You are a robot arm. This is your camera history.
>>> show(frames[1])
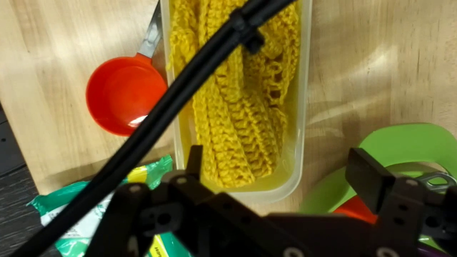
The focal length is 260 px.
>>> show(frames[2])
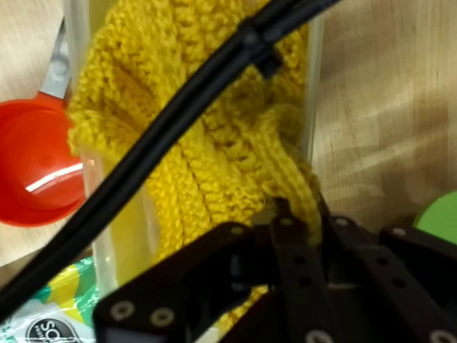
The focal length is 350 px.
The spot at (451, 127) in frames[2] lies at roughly 26cm from the camera.
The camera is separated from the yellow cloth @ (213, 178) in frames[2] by 18cm.
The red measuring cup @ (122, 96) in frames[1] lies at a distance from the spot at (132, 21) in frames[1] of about 8cm.
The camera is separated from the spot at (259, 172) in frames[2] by 16cm.
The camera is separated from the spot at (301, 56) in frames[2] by 17cm.
